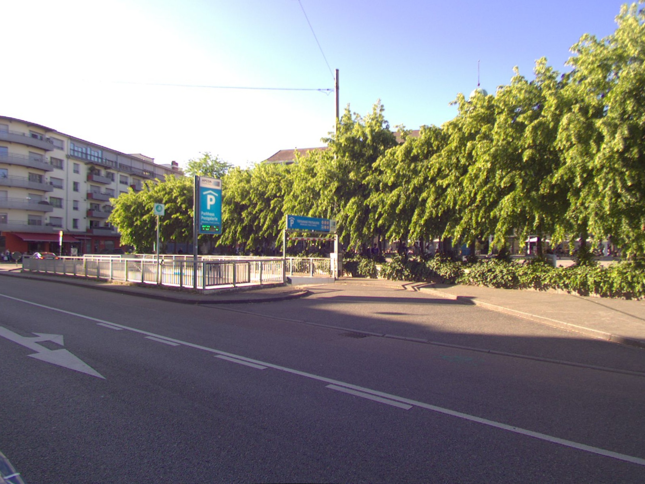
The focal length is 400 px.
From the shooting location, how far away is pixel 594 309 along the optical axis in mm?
10177

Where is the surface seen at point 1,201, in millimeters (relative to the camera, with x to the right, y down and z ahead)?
(-41810, -5088, 49859)

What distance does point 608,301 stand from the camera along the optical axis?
38.1 ft

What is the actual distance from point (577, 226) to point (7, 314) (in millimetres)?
15308

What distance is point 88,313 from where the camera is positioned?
376 inches

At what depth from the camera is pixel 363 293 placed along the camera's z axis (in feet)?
47.3

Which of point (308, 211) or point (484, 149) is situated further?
point (308, 211)

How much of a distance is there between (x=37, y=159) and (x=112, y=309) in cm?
5689

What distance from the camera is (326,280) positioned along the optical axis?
775 inches

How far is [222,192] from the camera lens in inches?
585

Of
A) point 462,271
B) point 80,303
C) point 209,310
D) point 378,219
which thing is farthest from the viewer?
point 378,219

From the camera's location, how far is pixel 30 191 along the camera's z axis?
172 feet

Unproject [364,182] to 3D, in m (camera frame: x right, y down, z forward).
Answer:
(1.88, -2.58, 18.27)

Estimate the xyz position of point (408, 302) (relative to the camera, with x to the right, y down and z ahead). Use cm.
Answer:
(249, 172, 1195)

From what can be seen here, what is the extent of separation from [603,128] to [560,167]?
2.34 metres

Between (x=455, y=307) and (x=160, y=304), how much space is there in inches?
332

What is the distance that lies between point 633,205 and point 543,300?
12.0ft

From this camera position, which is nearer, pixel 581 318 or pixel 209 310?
pixel 581 318

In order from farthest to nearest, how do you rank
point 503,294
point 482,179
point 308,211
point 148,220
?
point 148,220 → point 308,211 → point 482,179 → point 503,294

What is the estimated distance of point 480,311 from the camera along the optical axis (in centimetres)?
1043

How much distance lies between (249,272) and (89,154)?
61.1 m

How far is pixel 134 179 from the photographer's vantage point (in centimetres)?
7321
